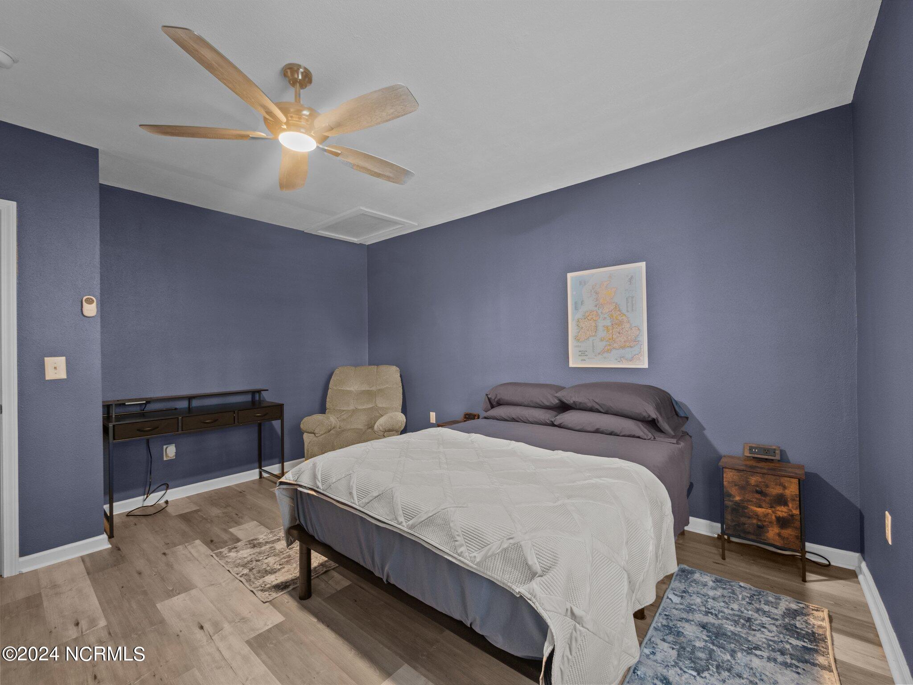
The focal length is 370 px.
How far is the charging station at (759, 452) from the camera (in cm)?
214.7
